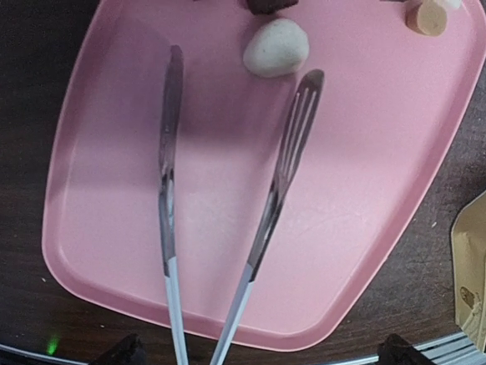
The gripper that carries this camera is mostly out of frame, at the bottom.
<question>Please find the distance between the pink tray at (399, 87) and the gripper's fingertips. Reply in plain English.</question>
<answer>I estimate 16.3 centimeters.</answer>
